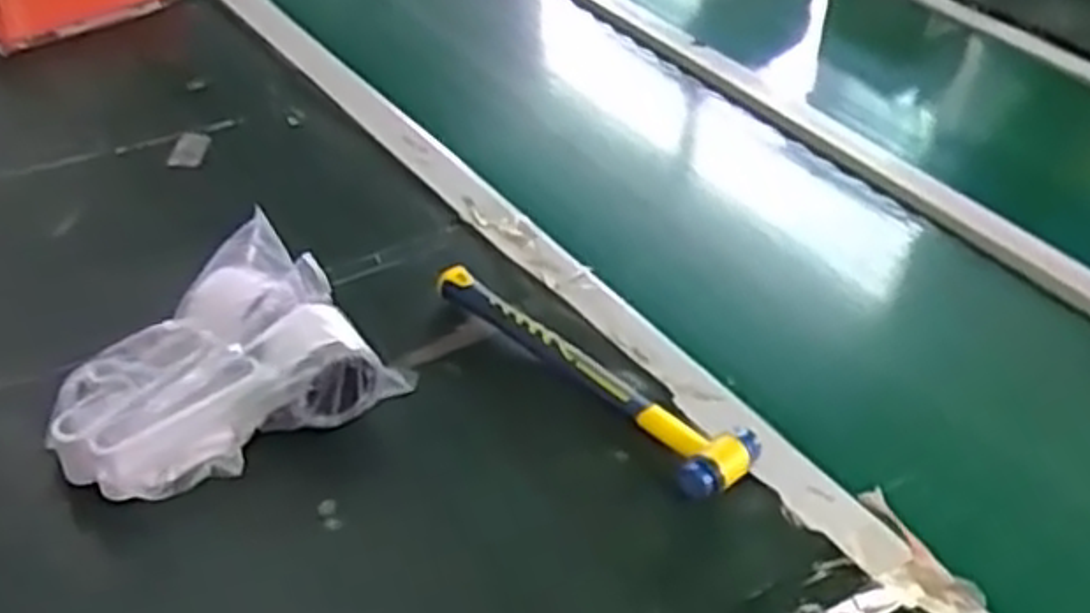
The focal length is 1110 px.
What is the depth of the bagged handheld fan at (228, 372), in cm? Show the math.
Endpoints: (66, 480), (327, 275)
Actual size ≈ 19.4 cm
Size in pixels = √((327 − 66)² + (480 − 275)²) = 332 px
Distance = focal length × actual size / size in pixels = 1110 × 19.4 / 332 = 64.9 cm
